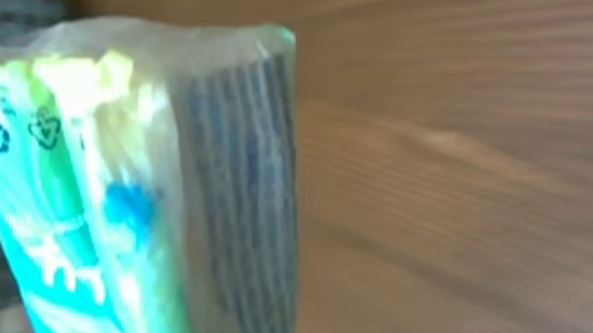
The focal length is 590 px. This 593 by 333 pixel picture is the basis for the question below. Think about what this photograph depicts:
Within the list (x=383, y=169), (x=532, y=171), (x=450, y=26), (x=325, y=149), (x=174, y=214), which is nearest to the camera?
(x=174, y=214)

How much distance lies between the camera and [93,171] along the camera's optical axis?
0.216ft

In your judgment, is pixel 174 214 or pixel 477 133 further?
pixel 477 133

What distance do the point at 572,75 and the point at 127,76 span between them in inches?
10.21

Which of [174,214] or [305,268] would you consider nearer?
[174,214]

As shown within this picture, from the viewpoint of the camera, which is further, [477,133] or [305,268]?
[305,268]

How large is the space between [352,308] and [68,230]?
0.311m

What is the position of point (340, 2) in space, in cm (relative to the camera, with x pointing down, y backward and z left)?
(-10.1, -37.2, -2.5)

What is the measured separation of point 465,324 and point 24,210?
0.924ft

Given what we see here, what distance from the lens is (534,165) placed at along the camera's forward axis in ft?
0.963

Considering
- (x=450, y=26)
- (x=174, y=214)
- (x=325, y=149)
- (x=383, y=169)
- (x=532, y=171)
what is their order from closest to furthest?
(x=174, y=214) → (x=532, y=171) → (x=450, y=26) → (x=383, y=169) → (x=325, y=149)

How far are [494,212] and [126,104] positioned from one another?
27.2 cm

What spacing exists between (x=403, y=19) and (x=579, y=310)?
17.2 centimetres

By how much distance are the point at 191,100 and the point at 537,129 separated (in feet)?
0.839

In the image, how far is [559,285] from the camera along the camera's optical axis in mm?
287

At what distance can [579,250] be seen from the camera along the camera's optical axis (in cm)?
28.1

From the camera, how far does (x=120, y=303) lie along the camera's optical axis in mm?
71

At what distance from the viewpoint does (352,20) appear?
36.6cm

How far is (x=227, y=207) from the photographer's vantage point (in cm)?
7.5

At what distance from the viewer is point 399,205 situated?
0.346 meters

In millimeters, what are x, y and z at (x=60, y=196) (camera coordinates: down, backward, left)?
(4, -78, 33)

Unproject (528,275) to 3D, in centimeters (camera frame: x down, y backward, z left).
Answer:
(5.3, -29.6, -10.9)

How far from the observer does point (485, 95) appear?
30.9 cm
